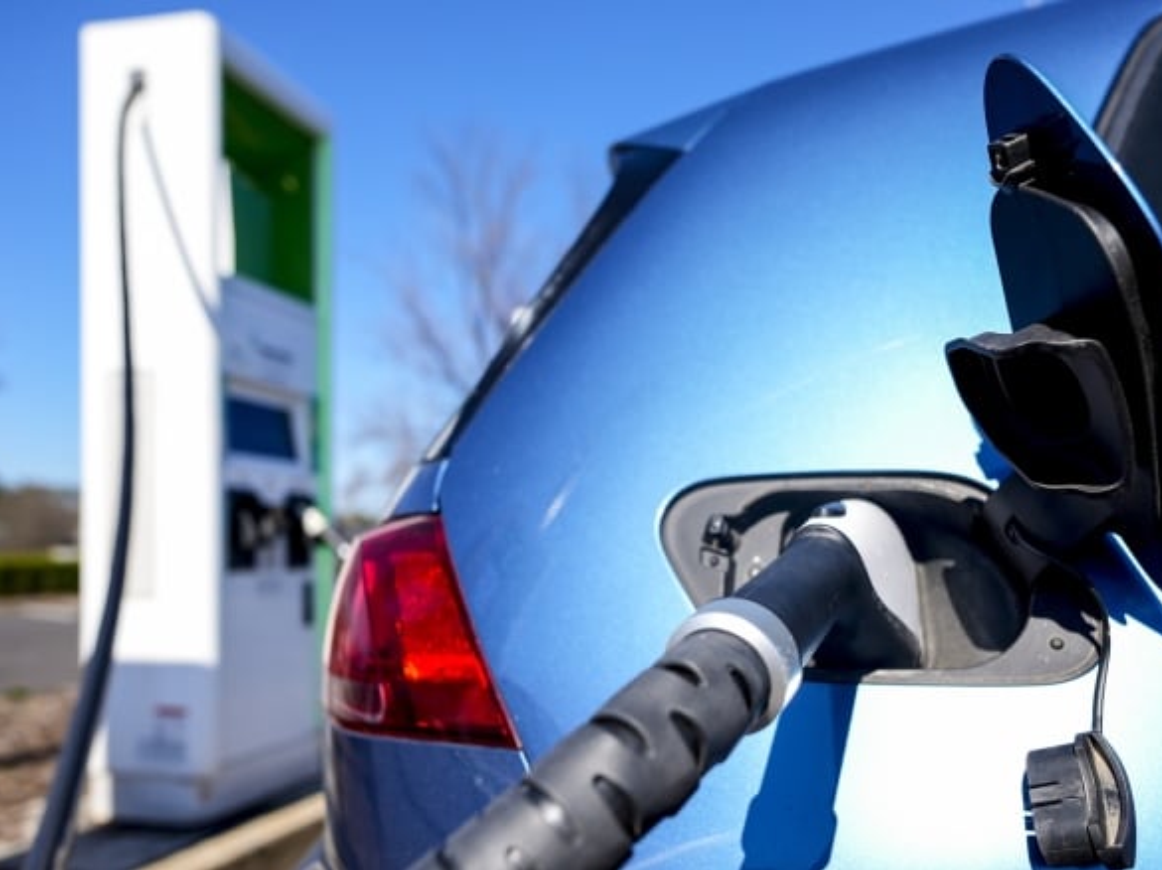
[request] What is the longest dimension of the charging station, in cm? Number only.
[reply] 199
